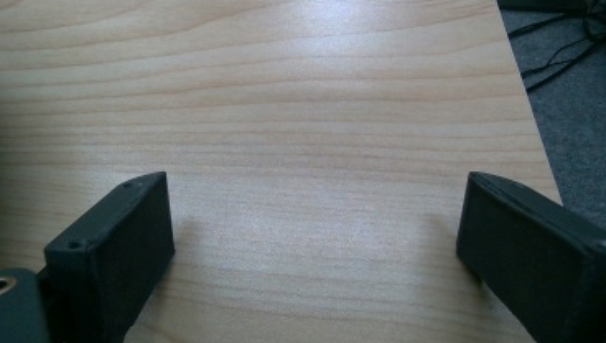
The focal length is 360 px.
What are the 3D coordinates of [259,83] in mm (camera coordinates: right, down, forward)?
(-16, -32, 131)

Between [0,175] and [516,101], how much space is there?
0.176 meters

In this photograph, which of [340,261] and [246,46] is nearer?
[340,261]

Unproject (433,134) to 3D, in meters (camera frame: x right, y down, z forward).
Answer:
(0.044, -0.013, 0.123)

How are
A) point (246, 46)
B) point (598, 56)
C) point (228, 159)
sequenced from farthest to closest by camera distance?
point (598, 56) > point (246, 46) > point (228, 159)

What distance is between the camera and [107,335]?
0.062 m

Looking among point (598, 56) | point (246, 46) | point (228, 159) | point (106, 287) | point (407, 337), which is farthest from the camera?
point (598, 56)

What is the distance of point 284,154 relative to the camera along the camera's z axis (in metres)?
0.117

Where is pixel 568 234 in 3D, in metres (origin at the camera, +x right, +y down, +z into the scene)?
(0.045, 0.011, 0.063)

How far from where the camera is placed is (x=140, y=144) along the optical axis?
11.7 centimetres

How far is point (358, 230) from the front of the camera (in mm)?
106

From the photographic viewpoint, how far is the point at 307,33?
14.4 cm

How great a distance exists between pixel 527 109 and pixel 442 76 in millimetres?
31

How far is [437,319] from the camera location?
0.095 m

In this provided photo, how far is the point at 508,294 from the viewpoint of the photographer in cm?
7.6

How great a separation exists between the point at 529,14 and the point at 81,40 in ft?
4.667

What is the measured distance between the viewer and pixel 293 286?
0.320 ft

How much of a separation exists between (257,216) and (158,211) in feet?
0.108

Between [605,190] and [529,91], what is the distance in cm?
32.2

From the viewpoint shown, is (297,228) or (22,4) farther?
(22,4)

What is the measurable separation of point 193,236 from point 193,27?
8.9 centimetres

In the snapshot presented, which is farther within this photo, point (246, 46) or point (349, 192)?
point (246, 46)

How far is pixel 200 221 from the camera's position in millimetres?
105
